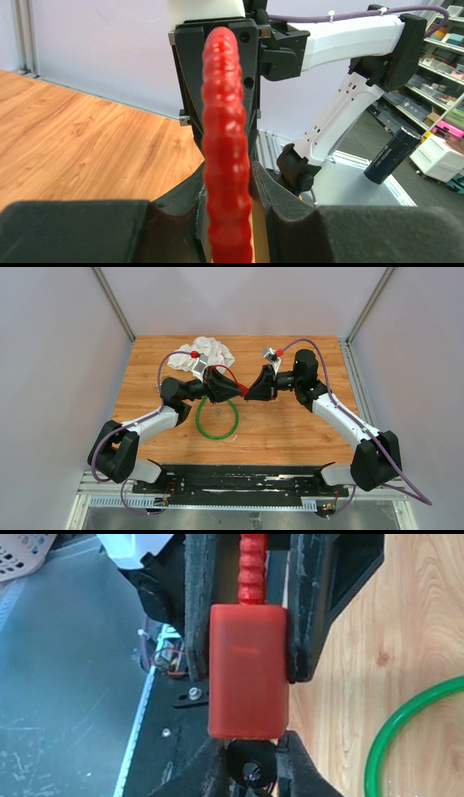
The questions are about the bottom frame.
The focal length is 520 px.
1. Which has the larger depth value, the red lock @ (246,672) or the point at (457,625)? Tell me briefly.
The point at (457,625) is further.
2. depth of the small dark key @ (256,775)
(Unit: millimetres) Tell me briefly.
129 millimetres, roughly.
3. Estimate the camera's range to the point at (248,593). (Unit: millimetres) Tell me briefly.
It's 121 millimetres away.
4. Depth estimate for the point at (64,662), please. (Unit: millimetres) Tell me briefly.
It's roughly 734 millimetres from the lens.
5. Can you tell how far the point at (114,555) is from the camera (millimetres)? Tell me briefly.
Around 489 millimetres.
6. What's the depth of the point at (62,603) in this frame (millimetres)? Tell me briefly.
That's 836 millimetres.
